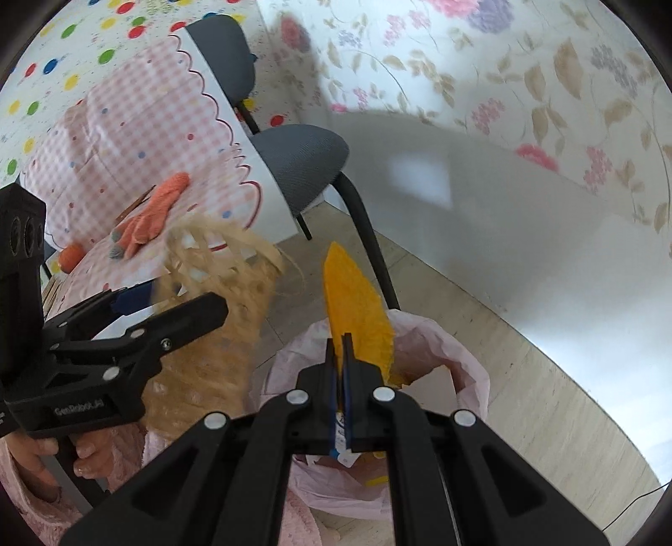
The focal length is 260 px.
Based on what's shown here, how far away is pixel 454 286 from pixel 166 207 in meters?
0.68

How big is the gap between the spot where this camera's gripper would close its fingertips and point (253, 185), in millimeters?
198

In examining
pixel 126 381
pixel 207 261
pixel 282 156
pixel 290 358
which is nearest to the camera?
pixel 126 381

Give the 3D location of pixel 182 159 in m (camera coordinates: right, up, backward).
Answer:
(-0.326, 0.264, -0.437)

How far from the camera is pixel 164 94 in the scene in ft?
1.10

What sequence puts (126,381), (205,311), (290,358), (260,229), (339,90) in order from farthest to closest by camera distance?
(339,90), (290,358), (260,229), (205,311), (126,381)

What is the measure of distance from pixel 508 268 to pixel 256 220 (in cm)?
49.1

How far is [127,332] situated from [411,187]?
611mm

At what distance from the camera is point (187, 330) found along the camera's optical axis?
0.326ft

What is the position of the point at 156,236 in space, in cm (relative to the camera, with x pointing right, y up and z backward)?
(-21.2, 5.6, -25.0)

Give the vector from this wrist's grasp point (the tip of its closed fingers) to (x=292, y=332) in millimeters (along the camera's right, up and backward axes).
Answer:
(-118, -97, -556)

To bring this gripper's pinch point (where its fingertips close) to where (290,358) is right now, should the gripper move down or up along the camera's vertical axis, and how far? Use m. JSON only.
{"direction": "down", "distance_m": 0.063}

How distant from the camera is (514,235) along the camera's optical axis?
394 millimetres

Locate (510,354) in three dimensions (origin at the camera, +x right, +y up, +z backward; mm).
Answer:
(421, -170, -502)

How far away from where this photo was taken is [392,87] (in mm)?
397

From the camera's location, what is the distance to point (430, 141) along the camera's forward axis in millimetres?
427

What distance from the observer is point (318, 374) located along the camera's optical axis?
0.10 metres

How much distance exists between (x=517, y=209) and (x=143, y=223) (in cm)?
57.2

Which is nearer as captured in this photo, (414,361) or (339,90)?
(414,361)

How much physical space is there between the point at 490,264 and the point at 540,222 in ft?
0.60

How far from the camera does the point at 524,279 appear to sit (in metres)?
0.43

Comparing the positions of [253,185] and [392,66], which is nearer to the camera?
[253,185]

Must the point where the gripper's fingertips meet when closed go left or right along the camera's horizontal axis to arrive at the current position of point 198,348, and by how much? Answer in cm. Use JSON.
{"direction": "left", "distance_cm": 7.8}

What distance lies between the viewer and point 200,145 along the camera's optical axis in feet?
1.43

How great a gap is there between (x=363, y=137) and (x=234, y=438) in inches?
26.44

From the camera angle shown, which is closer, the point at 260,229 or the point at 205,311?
the point at 205,311

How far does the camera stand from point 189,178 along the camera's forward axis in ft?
1.17
